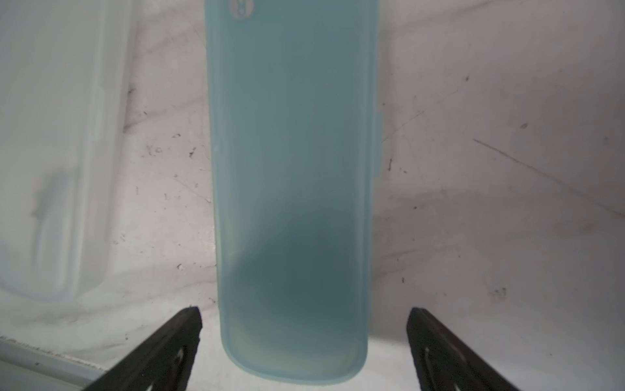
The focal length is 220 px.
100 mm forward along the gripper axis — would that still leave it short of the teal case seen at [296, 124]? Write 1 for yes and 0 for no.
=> 0
